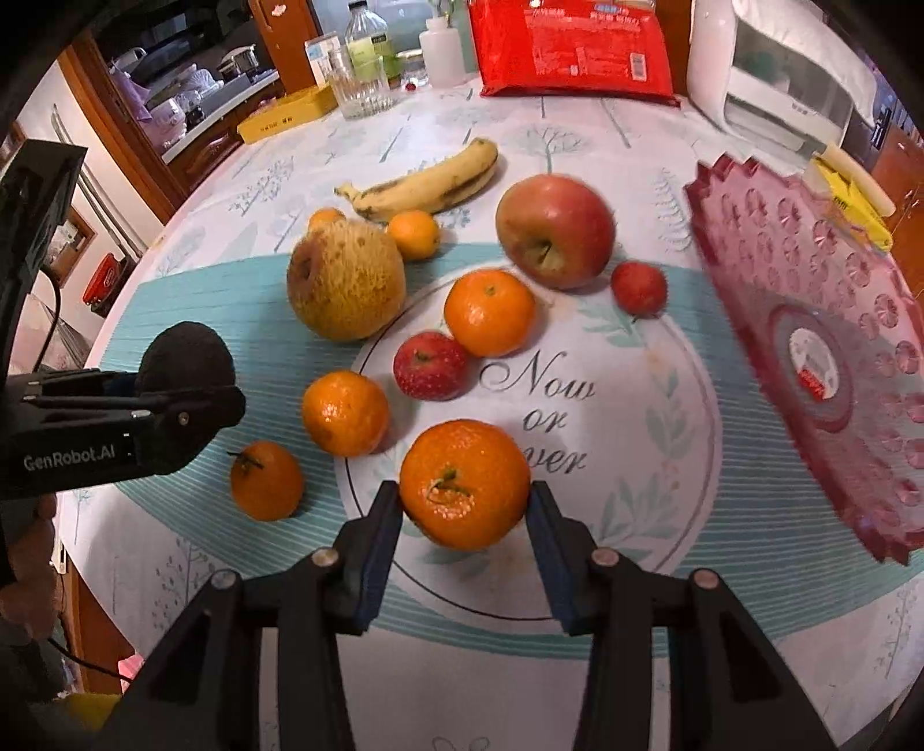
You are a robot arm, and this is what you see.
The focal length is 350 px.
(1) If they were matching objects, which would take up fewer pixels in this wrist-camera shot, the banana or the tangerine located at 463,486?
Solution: The banana
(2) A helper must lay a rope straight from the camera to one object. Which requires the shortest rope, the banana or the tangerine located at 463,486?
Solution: The tangerine
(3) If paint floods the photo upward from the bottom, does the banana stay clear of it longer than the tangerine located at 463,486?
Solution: Yes
